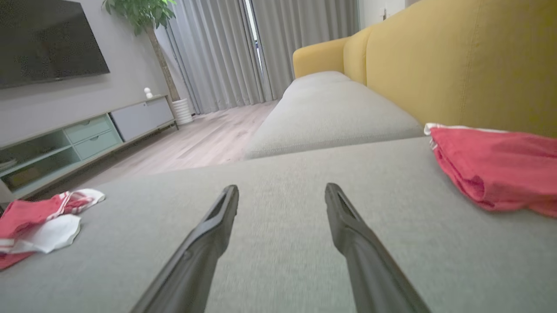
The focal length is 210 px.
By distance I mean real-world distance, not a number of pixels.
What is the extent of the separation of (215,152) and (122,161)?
115.7 centimetres

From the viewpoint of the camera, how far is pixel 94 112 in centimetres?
227.0

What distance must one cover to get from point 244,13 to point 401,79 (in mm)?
3336

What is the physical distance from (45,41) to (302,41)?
3.000 m

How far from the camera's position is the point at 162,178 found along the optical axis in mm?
491

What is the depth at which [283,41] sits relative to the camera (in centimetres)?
330.9

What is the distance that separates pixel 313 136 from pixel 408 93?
15.88 inches

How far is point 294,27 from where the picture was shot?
3.203m

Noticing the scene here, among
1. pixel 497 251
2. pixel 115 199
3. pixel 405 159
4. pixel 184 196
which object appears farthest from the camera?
pixel 115 199

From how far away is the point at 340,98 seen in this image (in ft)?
3.117

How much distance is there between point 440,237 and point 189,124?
3460 mm

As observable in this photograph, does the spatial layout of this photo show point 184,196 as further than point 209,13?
No

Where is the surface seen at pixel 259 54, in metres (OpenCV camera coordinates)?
(-0.315, -1.945, 3.467)

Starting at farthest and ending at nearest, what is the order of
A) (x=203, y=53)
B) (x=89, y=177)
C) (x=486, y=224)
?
1. (x=203, y=53)
2. (x=89, y=177)
3. (x=486, y=224)

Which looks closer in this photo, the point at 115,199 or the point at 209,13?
the point at 115,199

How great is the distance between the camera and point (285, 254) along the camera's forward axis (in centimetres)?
22.5

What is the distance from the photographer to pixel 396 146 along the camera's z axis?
40.5cm

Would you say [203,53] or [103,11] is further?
[203,53]

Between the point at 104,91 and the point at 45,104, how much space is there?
651mm

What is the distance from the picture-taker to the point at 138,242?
29.2cm

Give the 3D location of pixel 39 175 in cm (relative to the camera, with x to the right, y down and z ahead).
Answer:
(-197.6, 1.9, 168.5)

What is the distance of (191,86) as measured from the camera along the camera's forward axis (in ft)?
12.576

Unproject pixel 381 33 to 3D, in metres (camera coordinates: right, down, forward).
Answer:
(0.516, -0.703, 1.051)
